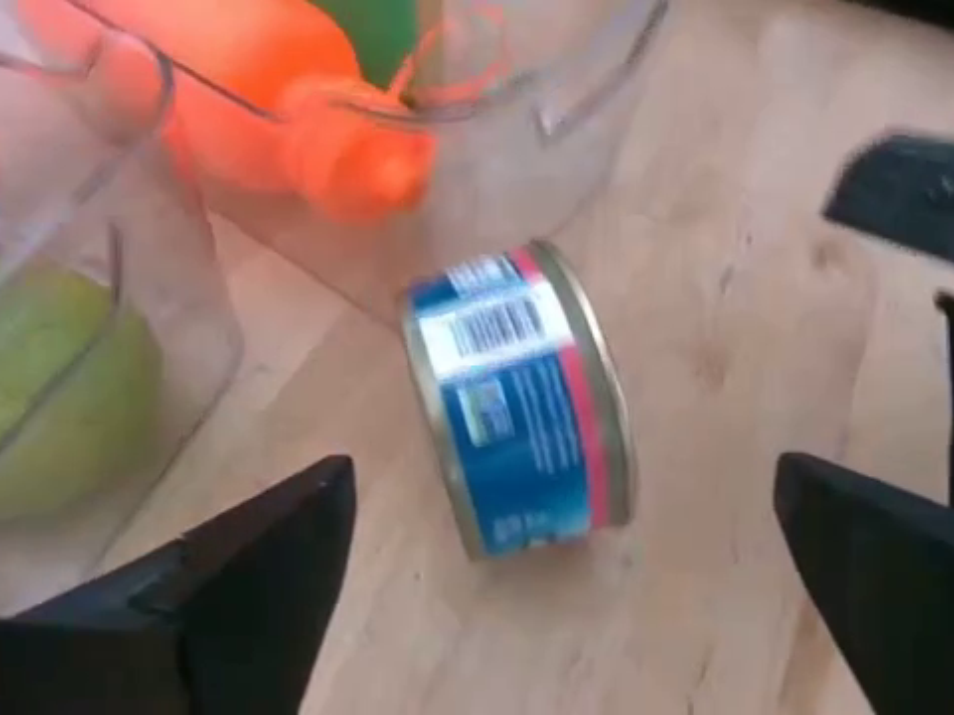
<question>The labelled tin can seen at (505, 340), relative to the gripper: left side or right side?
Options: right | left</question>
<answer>left</answer>
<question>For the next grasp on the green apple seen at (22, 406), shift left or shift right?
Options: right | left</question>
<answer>left</answer>
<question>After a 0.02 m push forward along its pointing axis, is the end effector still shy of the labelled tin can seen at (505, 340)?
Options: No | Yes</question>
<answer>Yes</answer>
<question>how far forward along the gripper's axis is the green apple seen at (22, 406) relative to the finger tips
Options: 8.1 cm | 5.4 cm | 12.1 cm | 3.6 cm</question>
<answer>5.4 cm</answer>
